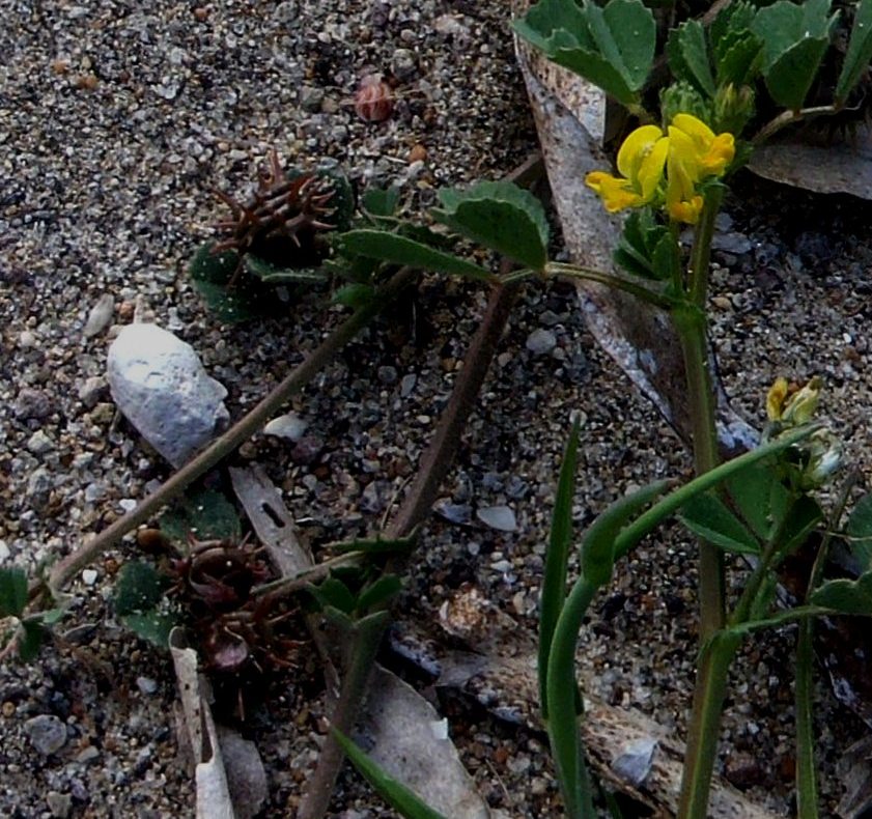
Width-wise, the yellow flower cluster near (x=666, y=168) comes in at 12 mm.
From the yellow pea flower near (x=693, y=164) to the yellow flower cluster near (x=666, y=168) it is 3 mm.
